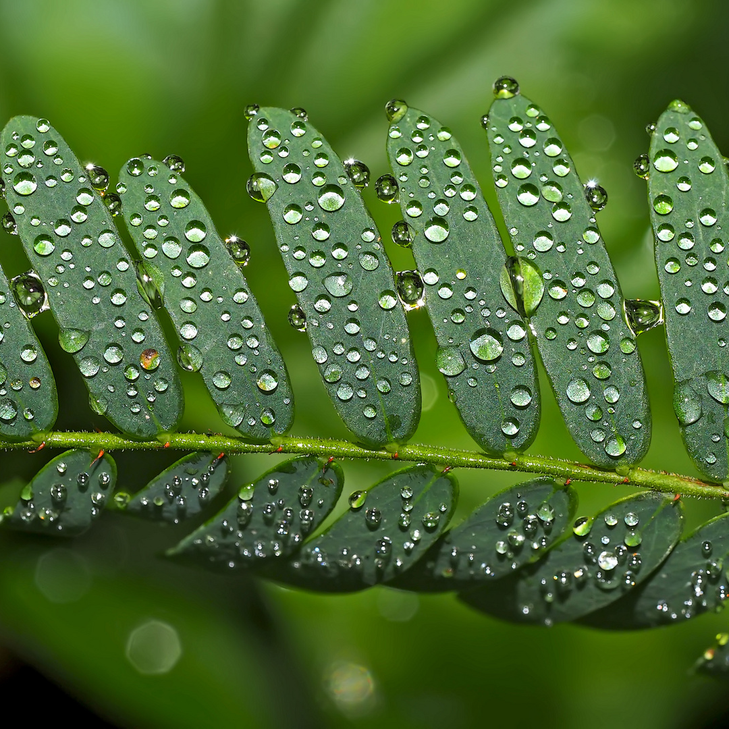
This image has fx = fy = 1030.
the rain-covered leaf near (568, 283) how wide
(in mm) No need to be exact. About 4 millimeters.
Determine the length of the rain-covered leaf near (568, 283). (in mm) No need to be exact. About 16 millimeters.
